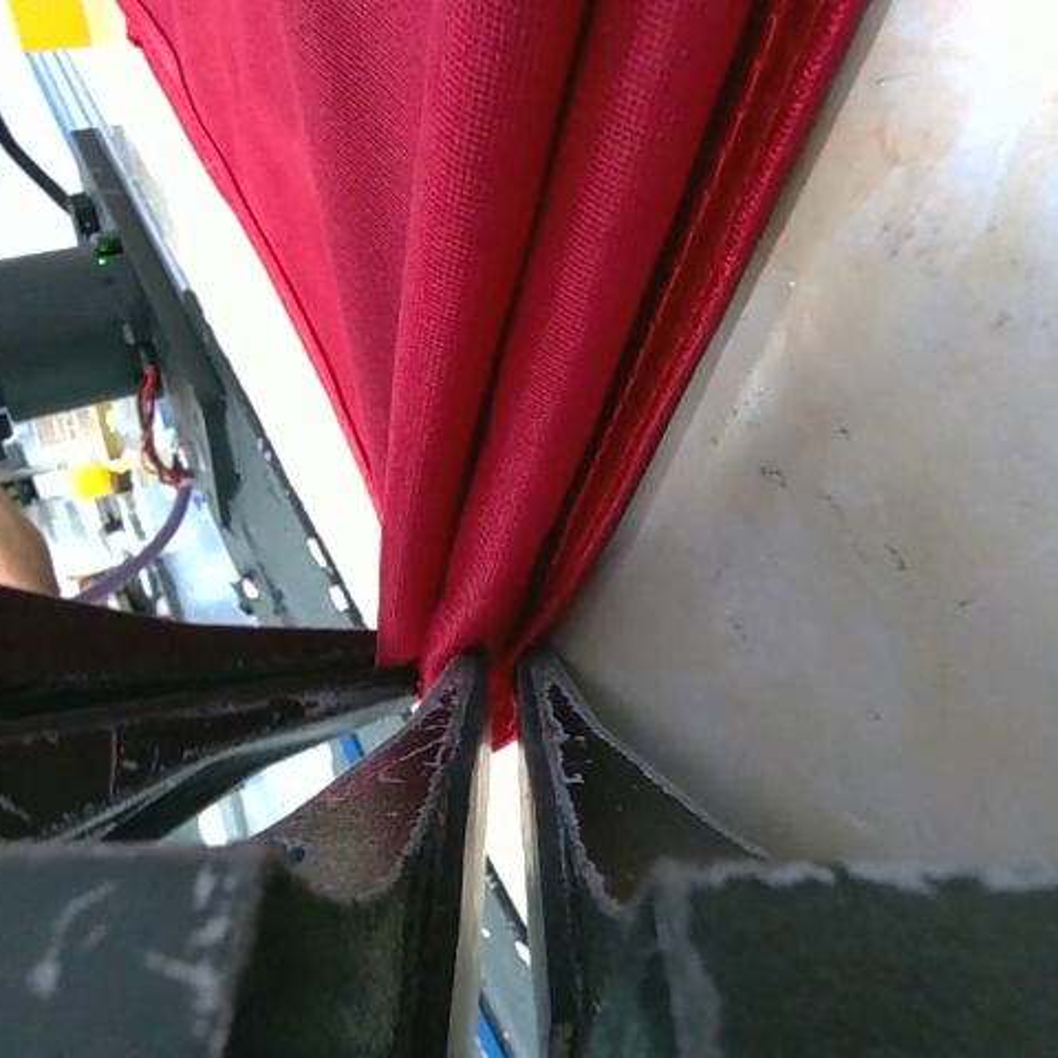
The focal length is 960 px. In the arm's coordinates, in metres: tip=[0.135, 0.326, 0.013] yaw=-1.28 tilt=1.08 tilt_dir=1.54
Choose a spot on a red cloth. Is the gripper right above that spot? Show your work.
Red cloth: at (501, 166)
Going straight down, the gripper lands at: (506, 666)
Error right in the picture: about 0.012 m
Error up in the picture: about 0.078 m
Picture right, in the arm's axes = (cos(yaw), sin(yaw)) = (cos(-1.28), sin(-1.28)) = (0.287, -0.958)
Picture up, in the arm's axes = (-sin(yaw), cos(yaw)) = (0.958, 0.287)
Move = error right * picture right + error up * picture up = 0.012 * (0.287, -0.958) + 0.078 * (0.958, 0.287) = (0.078, 0.011) m
Goal = tip + move = (0.135, 0.326) + (0.078, 0.011) = (0.213, 0.337) m
Distance to move = sqrt(0.078^2 + 0.011^2) = 0.079 m
Lined up (within 0.02 m)? 0.079 >= 0.02, so no
